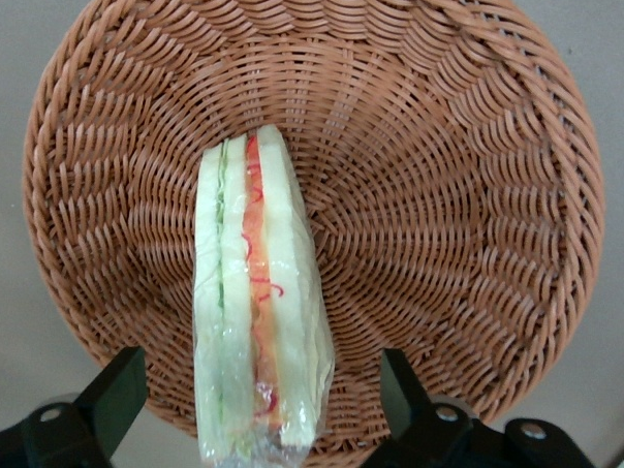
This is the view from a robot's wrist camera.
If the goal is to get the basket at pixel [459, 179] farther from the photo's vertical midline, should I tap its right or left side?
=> Left.
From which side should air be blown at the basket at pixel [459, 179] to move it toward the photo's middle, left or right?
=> Right.
